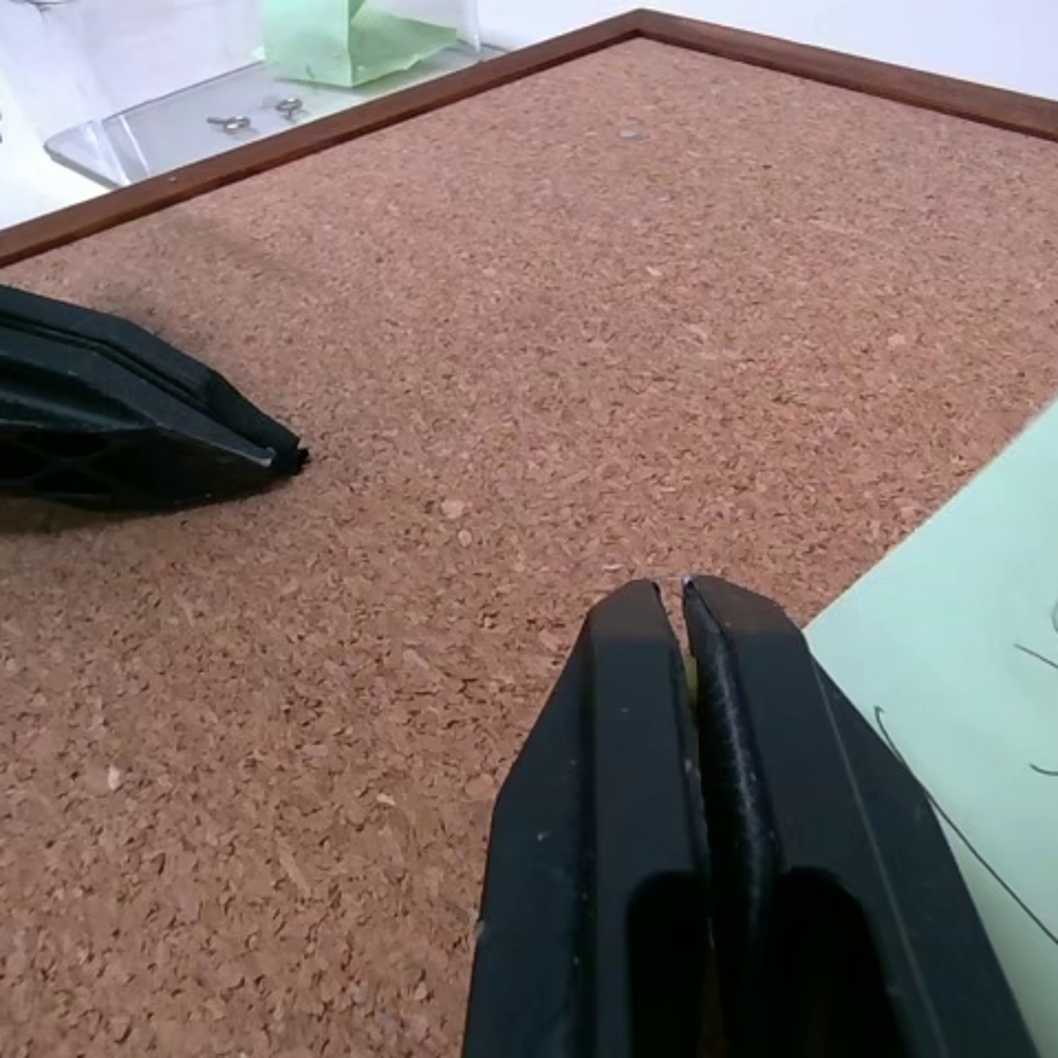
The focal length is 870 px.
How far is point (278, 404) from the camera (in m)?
0.158
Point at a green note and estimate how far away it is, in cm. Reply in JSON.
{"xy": [325, 42], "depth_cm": 30.7}
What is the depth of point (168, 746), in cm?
10.7
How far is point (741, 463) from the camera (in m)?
0.134
